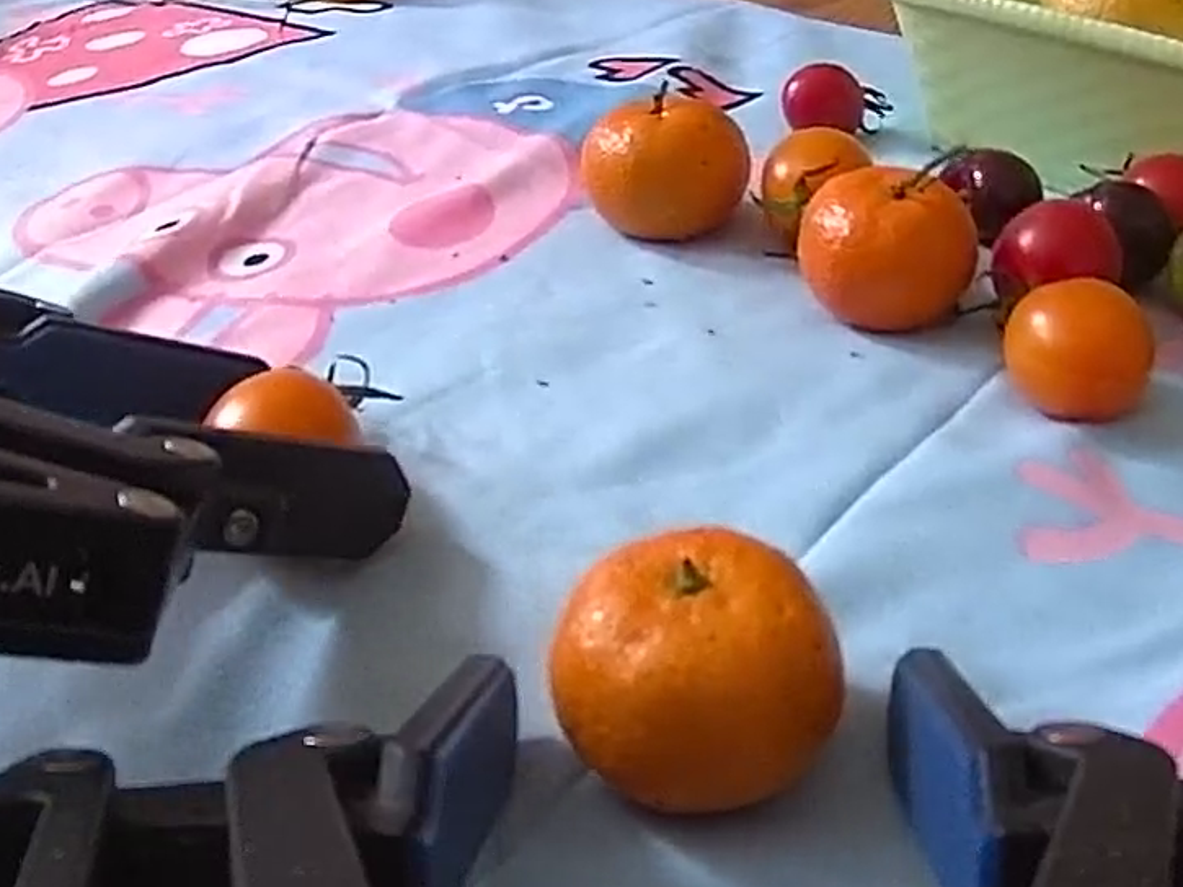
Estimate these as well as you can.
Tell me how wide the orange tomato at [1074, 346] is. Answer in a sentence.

A gripper closing on the orange tomato at [1074, 346] needs an opening of about 3.0 cm.

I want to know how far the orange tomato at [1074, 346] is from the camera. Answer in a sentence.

Seen from the camera, the orange tomato at [1074, 346] lies at a depth of 22.4 cm.

